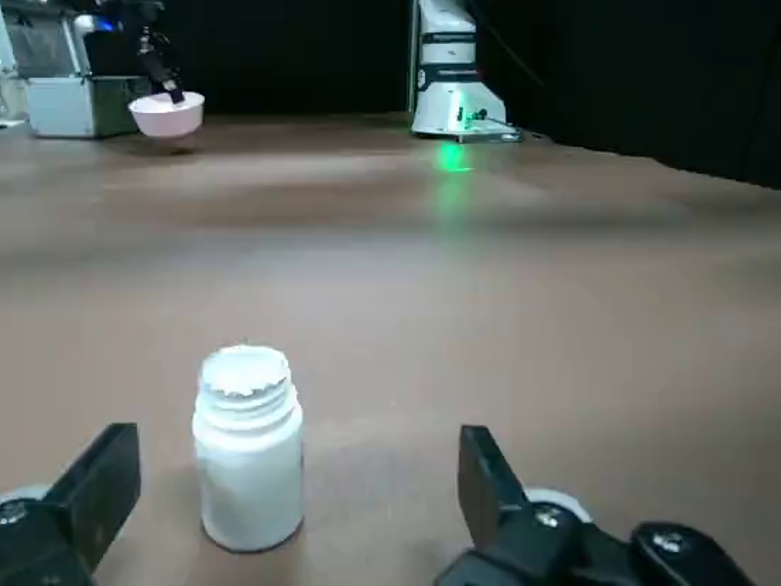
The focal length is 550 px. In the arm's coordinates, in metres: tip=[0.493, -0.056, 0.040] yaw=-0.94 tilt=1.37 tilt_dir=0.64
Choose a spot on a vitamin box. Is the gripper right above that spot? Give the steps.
Vitamin box: pixel (250, 452)
Spot straight below the gripper: (303, 461)
Offset right in the image ≈ -0.015 m
Offset up in the image ≈ -0.005 m
Image right, in the arm's axes = (cos(yaw), sin(yaw)) = (cos(-0.94), sin(-0.94)) = (0.590, -0.808)
Image up, in the arm's axes = (-sin(yaw), cos(yaw)) = (0.808, 0.590)
Move = offset right · image right + offset up · image up = -0.015 · (0.590, -0.808) + (-0.005) · (0.808, 0.590) = (-0.013, 0.009) m
Target = tip + move = (0.493, -0.056) + (-0.013, 0.009) = (0.480, -0.047) m
Distance to move = √((-0.013)² + 0.009²) = 0.016 m
Lined up (within 0.02 m)? 0.016 < 0.02, so yes
